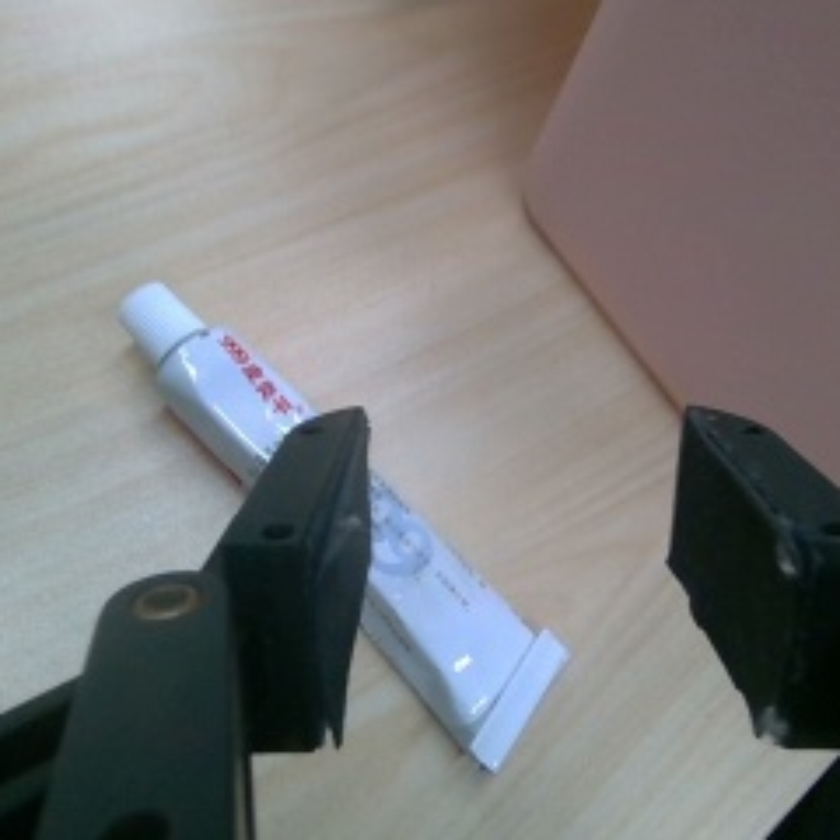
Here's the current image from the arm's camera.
the white cap est. width (cm)	1.3
depth to the white cap (cm)	17.1
